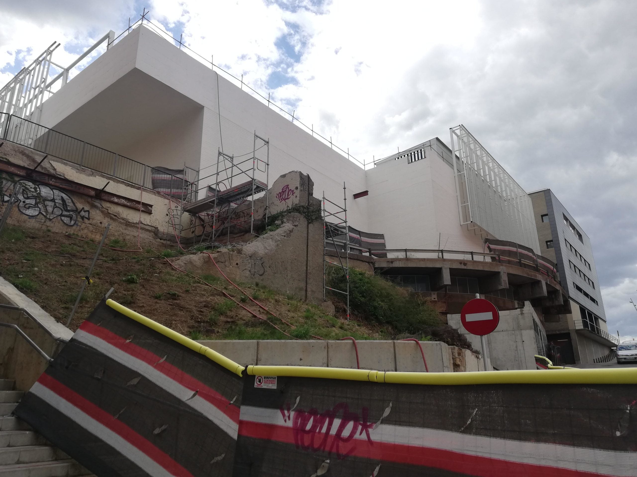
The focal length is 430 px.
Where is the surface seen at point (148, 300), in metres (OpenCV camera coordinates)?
(-3.36, 1.23, 8.56)

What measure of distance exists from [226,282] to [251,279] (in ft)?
3.59

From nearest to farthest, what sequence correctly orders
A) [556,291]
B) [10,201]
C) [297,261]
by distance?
[10,201] < [297,261] < [556,291]

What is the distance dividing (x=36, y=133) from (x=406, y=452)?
1066 inches

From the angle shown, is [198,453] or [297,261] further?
[297,261]

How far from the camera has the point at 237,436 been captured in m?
2.85

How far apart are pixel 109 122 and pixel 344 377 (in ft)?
80.4

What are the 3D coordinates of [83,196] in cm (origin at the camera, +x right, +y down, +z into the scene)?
(-790, -142, 1459)

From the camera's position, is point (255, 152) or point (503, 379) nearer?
point (503, 379)

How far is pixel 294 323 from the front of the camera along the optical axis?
947 cm

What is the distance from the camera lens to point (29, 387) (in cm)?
507

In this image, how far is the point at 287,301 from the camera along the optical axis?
11.2m

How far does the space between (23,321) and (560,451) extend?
611 cm

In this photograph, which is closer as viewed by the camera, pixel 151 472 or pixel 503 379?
pixel 503 379

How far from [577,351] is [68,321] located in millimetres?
43510

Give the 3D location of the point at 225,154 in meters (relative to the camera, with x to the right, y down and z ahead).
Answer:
(-4.35, -3.92, 20.28)

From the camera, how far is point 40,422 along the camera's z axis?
390cm

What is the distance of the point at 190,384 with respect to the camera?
3.22 m

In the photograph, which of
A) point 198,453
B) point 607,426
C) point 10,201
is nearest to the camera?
point 607,426

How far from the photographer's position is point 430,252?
25.9 m

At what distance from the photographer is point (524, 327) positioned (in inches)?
486

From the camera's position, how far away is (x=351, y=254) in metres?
21.9

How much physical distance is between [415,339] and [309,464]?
4736 millimetres
